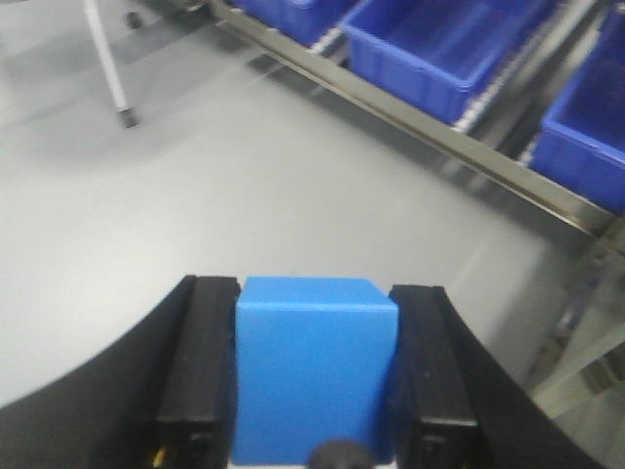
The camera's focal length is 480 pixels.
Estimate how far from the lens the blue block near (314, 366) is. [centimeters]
The blue block near (314, 366) sits 12.2 centimeters from the camera.
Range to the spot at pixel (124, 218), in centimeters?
The z-distance from the camera to the spot at pixel (124, 218) is 128.3 centimeters.
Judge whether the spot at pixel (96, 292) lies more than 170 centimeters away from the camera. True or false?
false
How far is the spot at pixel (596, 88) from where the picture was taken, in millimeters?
From where the picture was taken, the spot at pixel (596, 88) is about 1324 millimeters away.
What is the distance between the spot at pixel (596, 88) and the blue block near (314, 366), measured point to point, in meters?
The spot at pixel (596, 88) and the blue block near (314, 366) are 1.493 meters apart.
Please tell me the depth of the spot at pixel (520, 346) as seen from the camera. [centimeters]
The spot at pixel (520, 346) has a depth from the camera of 113.6 centimeters.
